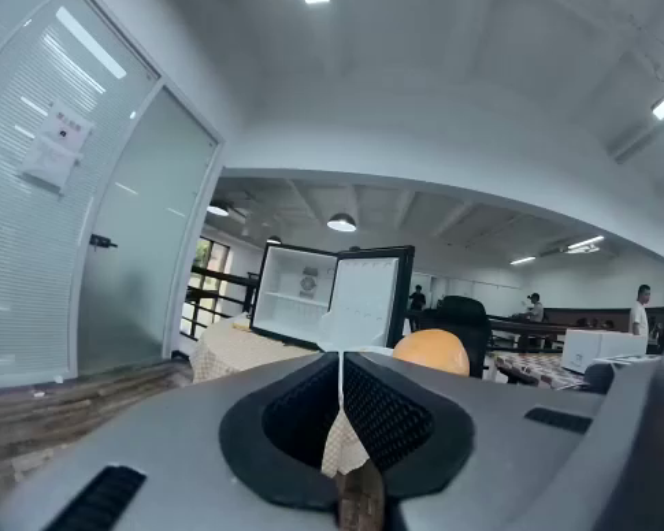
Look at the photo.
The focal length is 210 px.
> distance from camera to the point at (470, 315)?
Roughly 1152 mm.
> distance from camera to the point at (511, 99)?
Roughly 1518 mm.
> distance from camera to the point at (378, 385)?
Roughly 81 mm.
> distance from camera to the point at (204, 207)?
Roughly 2050 mm.
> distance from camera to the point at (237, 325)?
Roughly 1070 mm.
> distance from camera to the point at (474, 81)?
Roughly 1638 mm.
